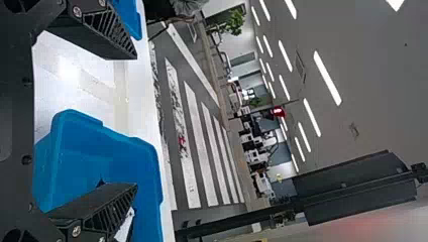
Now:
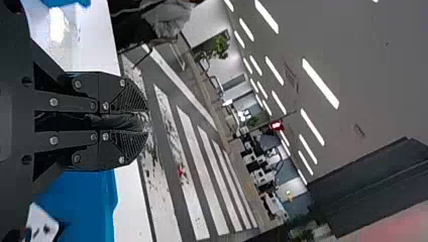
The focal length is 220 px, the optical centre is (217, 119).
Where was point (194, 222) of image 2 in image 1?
[188, 192]
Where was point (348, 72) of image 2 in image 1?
[356, 73]
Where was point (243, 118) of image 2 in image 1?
[247, 97]
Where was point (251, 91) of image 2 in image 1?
[259, 70]
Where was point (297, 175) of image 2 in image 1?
[289, 160]
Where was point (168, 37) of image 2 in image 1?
[185, 17]
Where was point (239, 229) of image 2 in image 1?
[227, 202]
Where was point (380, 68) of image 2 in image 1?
[385, 76]
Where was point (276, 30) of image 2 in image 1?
[293, 15]
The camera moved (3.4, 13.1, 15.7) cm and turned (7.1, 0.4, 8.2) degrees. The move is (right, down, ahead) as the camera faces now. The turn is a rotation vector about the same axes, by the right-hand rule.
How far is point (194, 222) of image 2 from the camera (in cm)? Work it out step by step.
In image 1: (188, 192)
Lens distortion: small
With the camera's turn undone = (188, 192) rotated by (-7.1, -0.4, -8.2) degrees = (198, 227)
Disparity in y = 227 - 222 = 5 px, too small to triangulate
Estimated depth ≈ 240.4 cm
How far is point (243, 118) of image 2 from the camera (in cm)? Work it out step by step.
In image 1: (247, 97)
Lens distortion: small
With the camera's turn undone = (247, 97) rotated by (-7.1, -0.4, -8.2) degrees = (244, 120)
Disparity in y = 120 - 118 = 2 px, too small to triangulate
Estimated depth ≈ 833.0 cm
